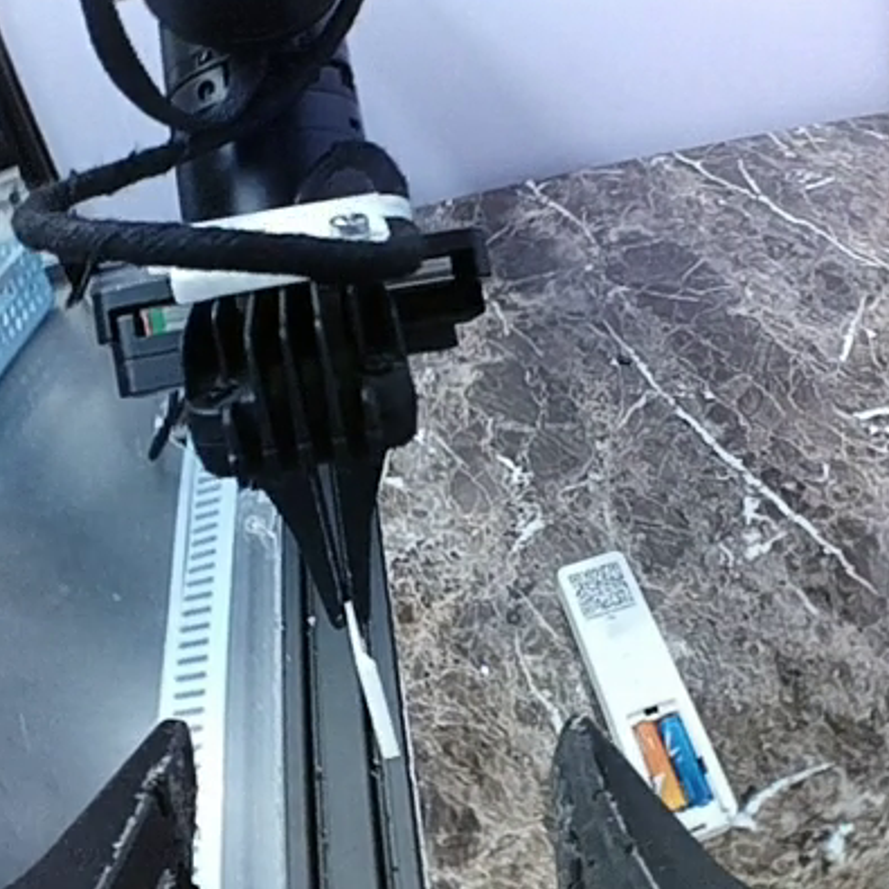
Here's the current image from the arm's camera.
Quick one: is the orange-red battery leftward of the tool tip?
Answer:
Nope.
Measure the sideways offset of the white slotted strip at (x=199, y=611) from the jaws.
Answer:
Left by 9.8 cm.
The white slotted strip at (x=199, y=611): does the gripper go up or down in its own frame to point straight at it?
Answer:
Down.
